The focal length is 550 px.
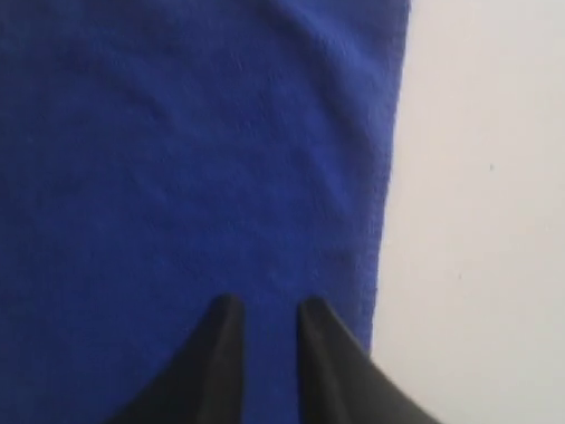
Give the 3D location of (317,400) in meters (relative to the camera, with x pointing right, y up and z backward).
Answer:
(0.005, -0.029, -0.087)

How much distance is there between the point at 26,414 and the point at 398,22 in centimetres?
22.1

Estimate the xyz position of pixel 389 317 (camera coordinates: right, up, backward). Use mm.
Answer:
(42, -42, -221)

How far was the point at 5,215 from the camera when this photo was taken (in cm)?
22.8

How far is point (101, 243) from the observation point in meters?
0.226

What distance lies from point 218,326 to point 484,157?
15.0cm

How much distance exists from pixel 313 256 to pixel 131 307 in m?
0.078

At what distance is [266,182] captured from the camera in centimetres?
21.8

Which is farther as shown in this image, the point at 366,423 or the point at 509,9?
the point at 509,9

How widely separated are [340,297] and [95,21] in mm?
147

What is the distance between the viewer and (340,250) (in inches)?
8.60

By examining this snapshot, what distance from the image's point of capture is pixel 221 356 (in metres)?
0.090

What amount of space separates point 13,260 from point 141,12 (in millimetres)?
115

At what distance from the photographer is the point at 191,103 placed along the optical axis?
0.218m

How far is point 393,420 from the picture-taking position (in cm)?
7.4

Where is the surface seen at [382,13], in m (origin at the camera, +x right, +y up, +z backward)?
(0.038, 0.075, -0.209)

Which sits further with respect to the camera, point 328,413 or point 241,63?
point 241,63

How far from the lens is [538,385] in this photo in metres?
0.220

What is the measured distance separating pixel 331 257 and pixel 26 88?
14.2cm

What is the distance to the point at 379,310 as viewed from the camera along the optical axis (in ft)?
0.725

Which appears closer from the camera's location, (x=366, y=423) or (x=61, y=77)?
(x=366, y=423)
